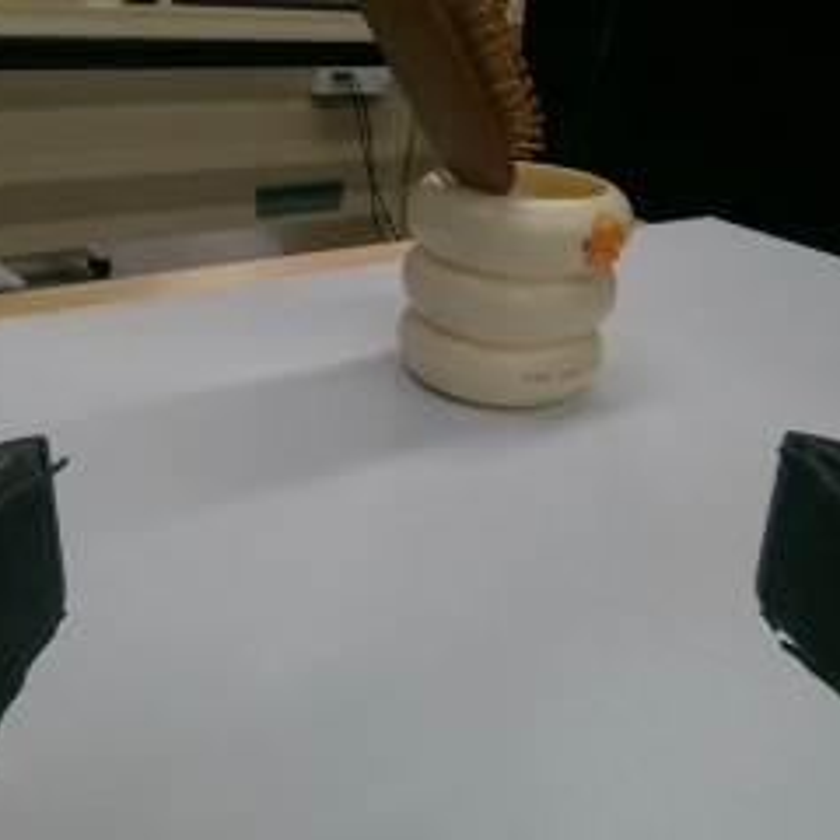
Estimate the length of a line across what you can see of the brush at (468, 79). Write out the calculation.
Physical size ~ 4.6 cm
Edges: (413, 107), (520, 54)
Size in the image = sqrt((520 - 413)**2 + (107 - 54)**2) = 119 px
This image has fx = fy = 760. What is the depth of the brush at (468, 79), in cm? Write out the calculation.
Depth = focal length * physical size / size in the image = 760 * 4.6 / 119 = 29.4 cm
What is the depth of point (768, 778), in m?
0.20
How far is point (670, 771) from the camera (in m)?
0.20
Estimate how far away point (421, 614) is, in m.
0.25
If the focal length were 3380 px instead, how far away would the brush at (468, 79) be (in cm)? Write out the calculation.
Depth = focal length * physical size / size in the image = 3380 * 4.6 / 119 = 130.7 cm
